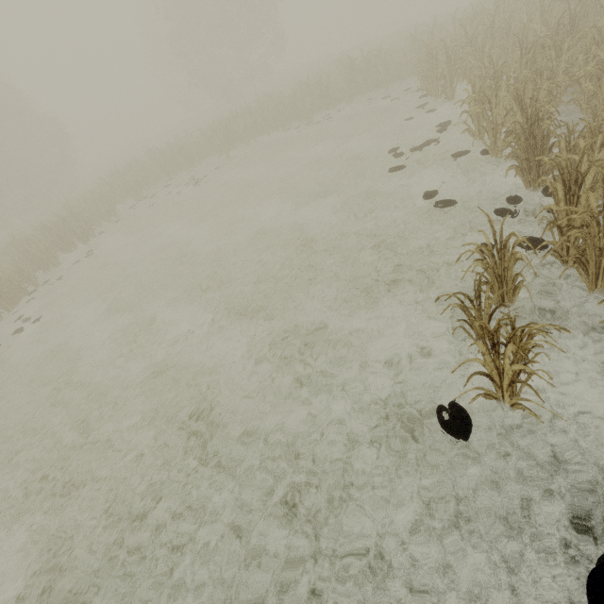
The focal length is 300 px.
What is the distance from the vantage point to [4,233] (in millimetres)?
30828

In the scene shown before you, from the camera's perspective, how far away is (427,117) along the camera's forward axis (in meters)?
11.7

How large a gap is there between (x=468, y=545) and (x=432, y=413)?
1451mm

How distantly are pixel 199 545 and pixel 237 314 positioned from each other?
4.60m

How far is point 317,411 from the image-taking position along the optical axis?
4.94m

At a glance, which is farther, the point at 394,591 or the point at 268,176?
the point at 268,176

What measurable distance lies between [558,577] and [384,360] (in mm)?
2966

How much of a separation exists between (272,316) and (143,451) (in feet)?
11.9

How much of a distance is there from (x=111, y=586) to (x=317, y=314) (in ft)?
17.4

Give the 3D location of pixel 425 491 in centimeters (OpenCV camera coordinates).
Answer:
(147, 227, 362)

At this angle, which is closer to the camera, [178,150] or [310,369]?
[310,369]

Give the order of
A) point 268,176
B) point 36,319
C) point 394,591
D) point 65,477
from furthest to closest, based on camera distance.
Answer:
1. point 268,176
2. point 36,319
3. point 65,477
4. point 394,591

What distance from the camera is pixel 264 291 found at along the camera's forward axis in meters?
7.89

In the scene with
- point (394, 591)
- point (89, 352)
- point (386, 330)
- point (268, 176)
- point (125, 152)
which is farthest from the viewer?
point (125, 152)

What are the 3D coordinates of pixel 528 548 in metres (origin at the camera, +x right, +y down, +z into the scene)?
(2.17, 2.37, 2.90)

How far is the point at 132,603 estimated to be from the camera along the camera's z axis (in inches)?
157

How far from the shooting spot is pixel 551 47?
7469 millimetres

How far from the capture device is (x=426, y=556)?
321 cm

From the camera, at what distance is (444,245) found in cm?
641

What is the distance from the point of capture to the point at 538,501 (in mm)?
3096

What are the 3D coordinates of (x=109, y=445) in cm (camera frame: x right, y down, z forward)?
(-392, 292, 613)

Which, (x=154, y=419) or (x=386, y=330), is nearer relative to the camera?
(x=386, y=330)

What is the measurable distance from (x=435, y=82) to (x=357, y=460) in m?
14.0
